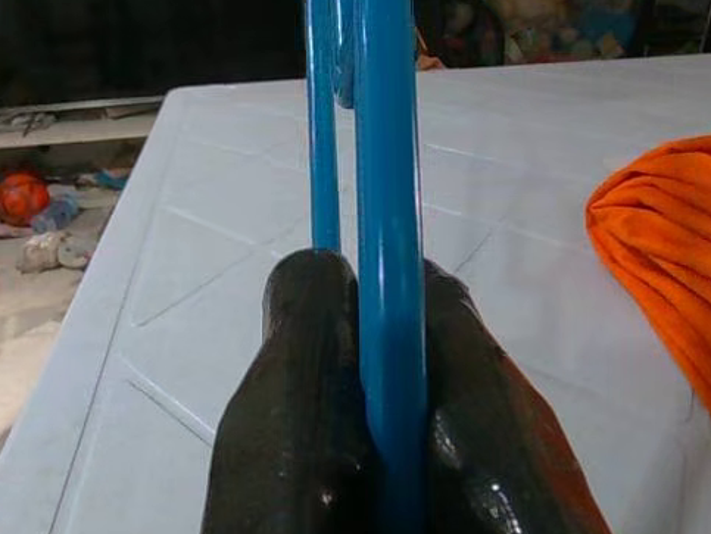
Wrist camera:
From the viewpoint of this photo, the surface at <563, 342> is 26 centimetres away.
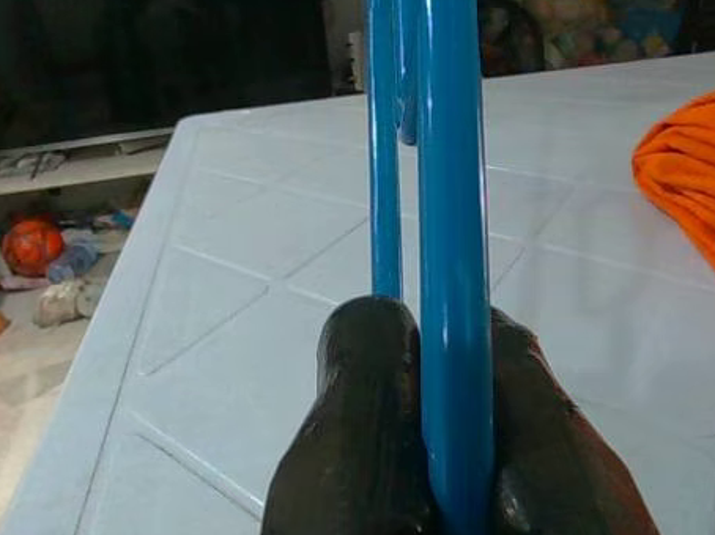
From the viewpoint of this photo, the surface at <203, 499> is 21 centimetres away.
